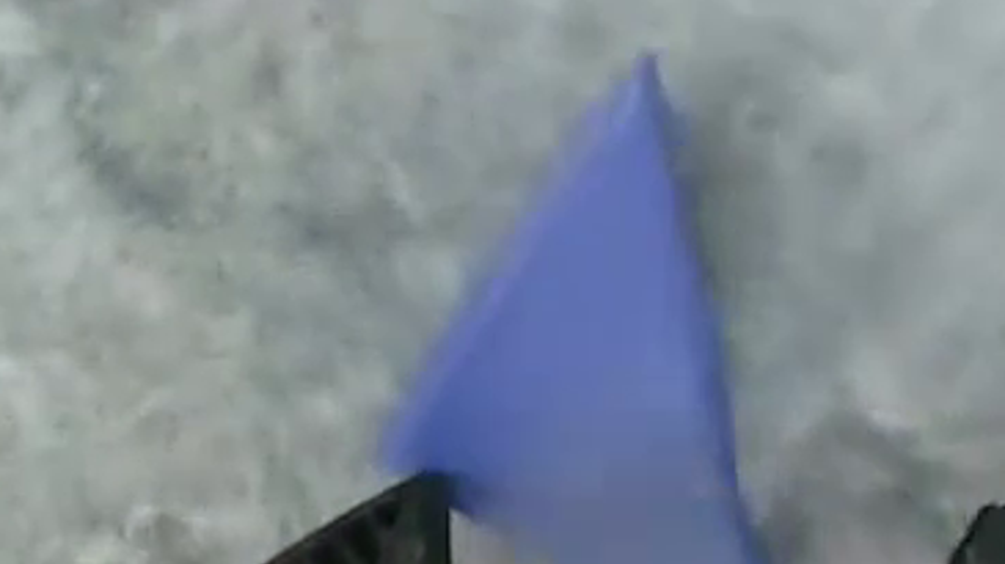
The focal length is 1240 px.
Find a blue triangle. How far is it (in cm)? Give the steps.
Pixel: (565, 403)
Endpoints: (385, 440), (719, 369)
Span in the image = √((719 − 385)² + (440 − 369)²) = 341 px
True span ≈ 3.5 cm
Depth = focal length × true span ÷ span in the image = 1240 × 3.5 ÷ 341 = 12.7 cm
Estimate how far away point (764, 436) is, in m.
0.124
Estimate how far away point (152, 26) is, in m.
0.111
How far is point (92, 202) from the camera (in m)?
0.119
